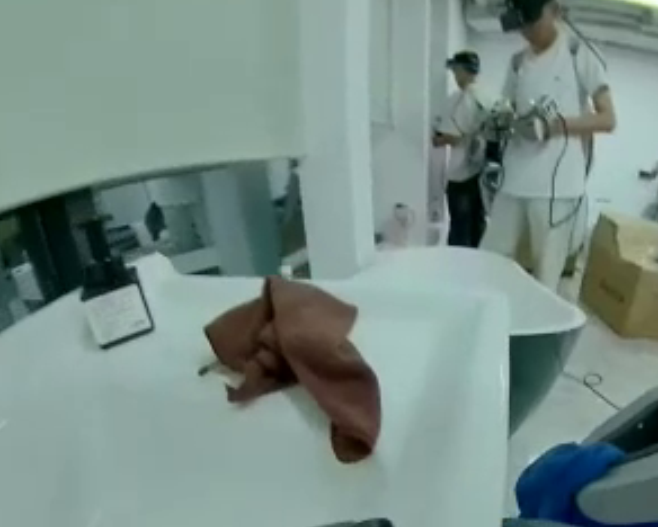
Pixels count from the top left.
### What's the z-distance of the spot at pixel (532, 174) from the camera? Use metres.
1.326

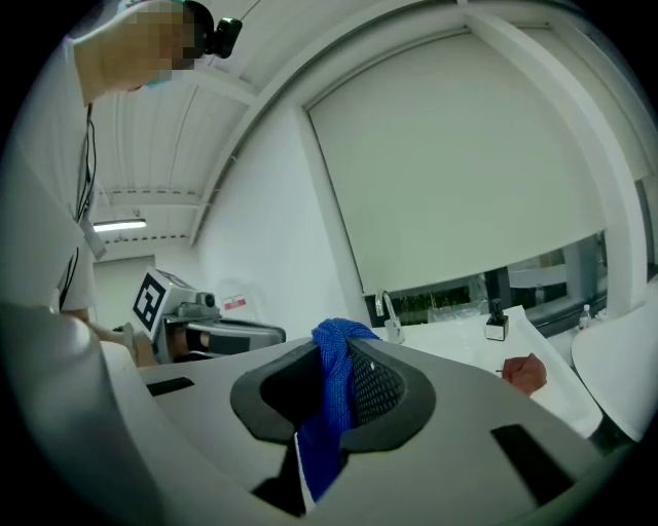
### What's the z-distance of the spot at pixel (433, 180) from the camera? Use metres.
0.624

